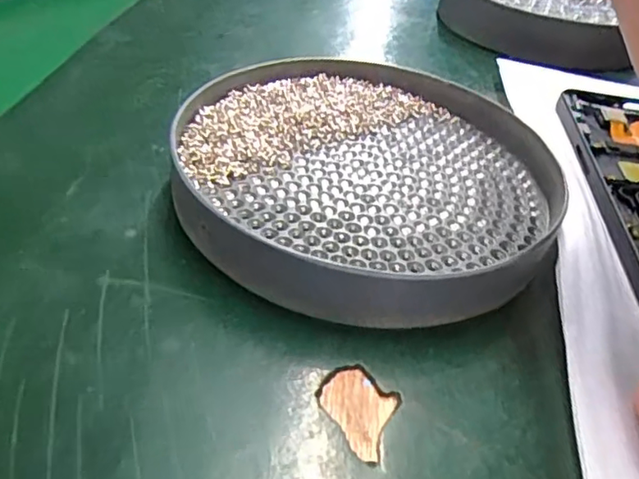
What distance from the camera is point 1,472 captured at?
10.5 cm

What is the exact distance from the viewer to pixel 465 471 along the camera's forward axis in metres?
0.119

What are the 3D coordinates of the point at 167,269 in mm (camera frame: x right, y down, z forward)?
(-40, 8, 152)

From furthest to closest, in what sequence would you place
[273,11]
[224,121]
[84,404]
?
[273,11] → [224,121] → [84,404]

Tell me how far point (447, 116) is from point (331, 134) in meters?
0.048

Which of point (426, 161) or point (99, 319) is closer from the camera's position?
point (99, 319)

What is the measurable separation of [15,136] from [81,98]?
1.39 inches

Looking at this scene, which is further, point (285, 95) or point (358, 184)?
point (285, 95)

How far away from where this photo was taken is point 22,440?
0.110 metres

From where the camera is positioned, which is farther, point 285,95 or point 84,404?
point 285,95

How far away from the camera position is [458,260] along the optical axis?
0.156 meters

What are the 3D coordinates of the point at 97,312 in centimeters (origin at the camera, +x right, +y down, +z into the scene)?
(-5.3, 1.7, 13.6)

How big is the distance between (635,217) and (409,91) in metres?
0.087

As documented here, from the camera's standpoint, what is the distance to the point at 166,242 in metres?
0.160

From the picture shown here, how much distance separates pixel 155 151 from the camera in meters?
0.193

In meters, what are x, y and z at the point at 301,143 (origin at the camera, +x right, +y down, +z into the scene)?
(-0.006, -0.031, 0.189)

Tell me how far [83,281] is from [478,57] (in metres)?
0.219

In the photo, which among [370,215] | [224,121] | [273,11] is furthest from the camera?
[273,11]

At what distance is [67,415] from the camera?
115mm

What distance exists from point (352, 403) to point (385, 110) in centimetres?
11.7

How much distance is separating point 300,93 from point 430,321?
0.102m

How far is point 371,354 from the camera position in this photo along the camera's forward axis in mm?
138

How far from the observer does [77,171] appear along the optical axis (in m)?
0.179
